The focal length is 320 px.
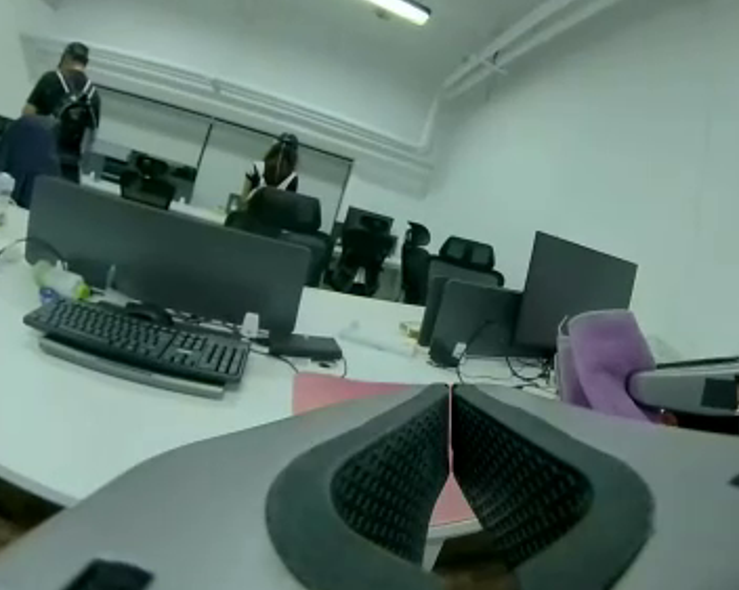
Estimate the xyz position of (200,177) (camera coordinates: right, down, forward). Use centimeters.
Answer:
(-206.3, -130.1, 355.4)

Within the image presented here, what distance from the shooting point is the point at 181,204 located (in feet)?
10.850

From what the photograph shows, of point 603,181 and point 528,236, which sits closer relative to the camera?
point 603,181

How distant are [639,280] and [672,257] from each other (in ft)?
0.671

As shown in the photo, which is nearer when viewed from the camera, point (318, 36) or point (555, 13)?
point (555, 13)

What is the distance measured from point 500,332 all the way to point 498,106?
104.99 inches

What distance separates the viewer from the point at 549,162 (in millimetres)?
1866

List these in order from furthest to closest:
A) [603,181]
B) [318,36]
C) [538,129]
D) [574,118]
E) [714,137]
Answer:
[318,36] → [538,129] → [574,118] → [603,181] → [714,137]

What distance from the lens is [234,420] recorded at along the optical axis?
53.0cm

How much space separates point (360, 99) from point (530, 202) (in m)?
2.333

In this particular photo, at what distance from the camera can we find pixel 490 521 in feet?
0.292

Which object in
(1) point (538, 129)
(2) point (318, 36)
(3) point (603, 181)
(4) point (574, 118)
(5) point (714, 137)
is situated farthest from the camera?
(2) point (318, 36)

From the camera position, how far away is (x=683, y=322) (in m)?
0.946

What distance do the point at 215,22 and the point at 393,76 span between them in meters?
2.158

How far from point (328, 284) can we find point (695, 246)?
10.025ft

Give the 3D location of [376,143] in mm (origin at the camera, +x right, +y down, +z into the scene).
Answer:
(31, -1713, 3380)

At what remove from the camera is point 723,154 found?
727 mm

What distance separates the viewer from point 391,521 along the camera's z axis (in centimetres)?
8.5

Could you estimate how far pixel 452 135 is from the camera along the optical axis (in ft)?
11.455

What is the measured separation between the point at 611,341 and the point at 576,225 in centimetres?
180.0

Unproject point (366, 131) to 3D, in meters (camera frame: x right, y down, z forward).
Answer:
(-0.091, -1.720, 3.109)

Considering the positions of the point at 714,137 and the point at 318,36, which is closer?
the point at 714,137

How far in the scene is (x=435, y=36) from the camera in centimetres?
262.7
